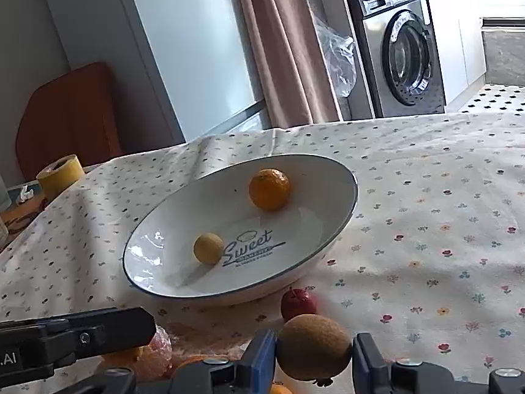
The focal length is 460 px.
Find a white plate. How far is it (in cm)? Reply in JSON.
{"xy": [155, 276], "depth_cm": 36.0}
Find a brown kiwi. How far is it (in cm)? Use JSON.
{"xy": [313, 353], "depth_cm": 12.6}
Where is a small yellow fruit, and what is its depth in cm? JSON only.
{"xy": [207, 248], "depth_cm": 36.9}
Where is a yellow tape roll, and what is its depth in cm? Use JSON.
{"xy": [60, 174], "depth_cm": 64.1}
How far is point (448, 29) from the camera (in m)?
2.146
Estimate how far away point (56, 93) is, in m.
1.214
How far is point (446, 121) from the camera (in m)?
0.522
